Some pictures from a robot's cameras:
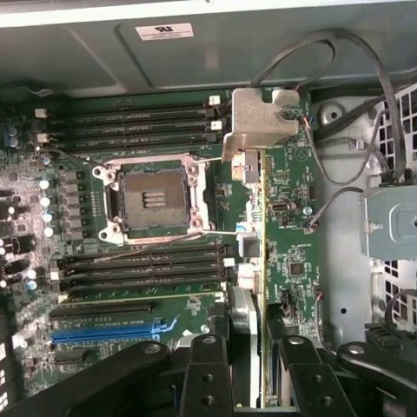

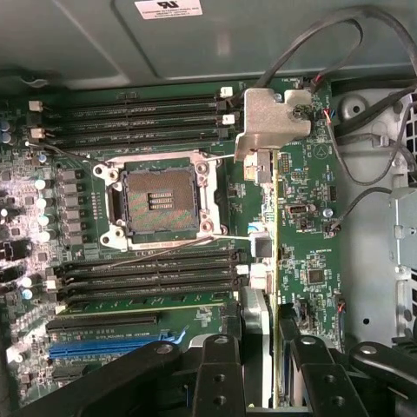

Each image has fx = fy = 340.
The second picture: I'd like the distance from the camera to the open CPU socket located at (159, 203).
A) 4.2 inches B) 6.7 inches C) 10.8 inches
C
